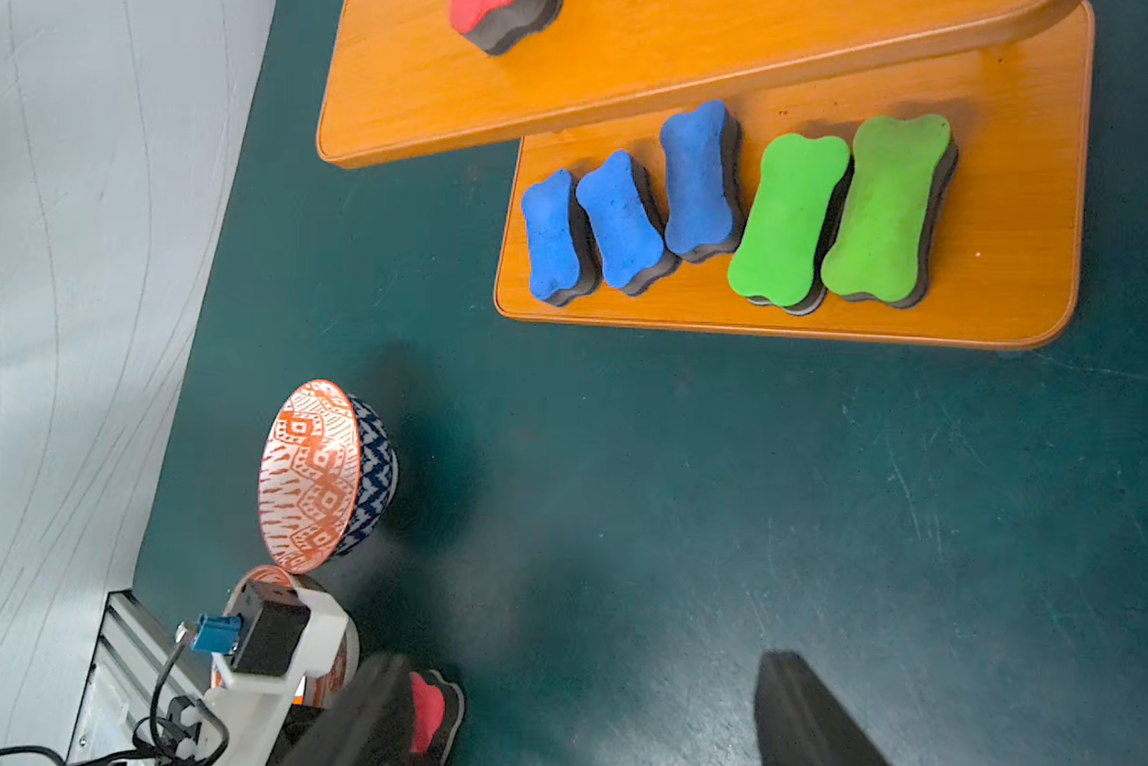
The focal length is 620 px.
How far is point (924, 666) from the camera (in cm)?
23.6
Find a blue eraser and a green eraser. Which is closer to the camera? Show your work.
Blue eraser: at (704, 231), depth: about 29.8 cm
Green eraser: at (906, 151), depth: about 25.0 cm
Comparison: 25.0 < 29.8
Closer: green eraser
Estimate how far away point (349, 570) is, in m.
0.45
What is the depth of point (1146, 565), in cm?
20.6
